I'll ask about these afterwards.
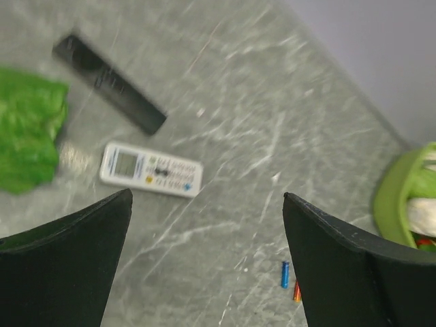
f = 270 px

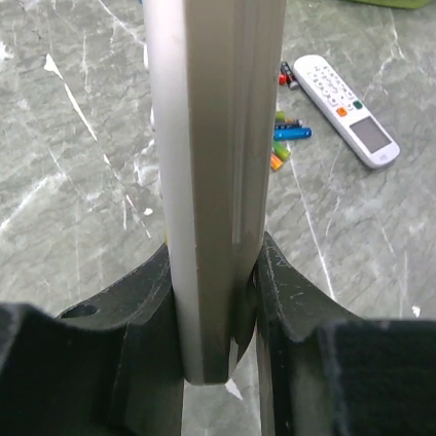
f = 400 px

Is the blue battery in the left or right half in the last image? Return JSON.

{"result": "right"}

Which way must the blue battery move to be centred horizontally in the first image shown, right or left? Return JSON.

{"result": "left"}

